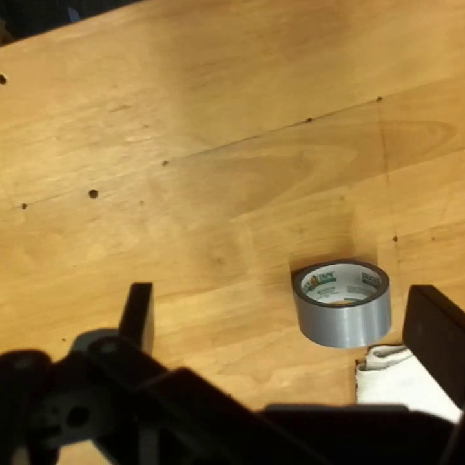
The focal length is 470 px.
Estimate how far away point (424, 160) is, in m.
0.48
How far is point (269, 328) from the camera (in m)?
0.55
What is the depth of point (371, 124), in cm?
46.1
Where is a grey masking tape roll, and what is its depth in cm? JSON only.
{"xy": [340, 286], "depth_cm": 49.2}
